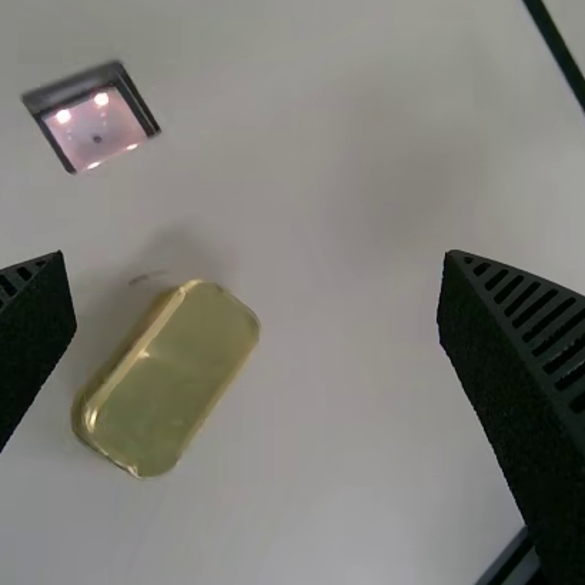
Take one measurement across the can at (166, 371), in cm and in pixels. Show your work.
True span ≈ 9.2 cm
Edge pixels: (107, 457), (224, 288)
Span in pixels = √((224 - 107)² + (457 - 288)²) = 206 px
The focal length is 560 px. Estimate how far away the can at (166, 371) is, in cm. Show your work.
Distance = focal length × true span / span in pixels = 560 × 9.2 / 206 = 25.0 cm
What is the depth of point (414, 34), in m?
0.428
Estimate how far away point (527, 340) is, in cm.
9.6
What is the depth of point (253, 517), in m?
0.314
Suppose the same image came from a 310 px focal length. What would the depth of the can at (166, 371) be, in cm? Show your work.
Distance = focal length × true span / span in pixels = 310 × 9.2 / 206 = 13.8 cm
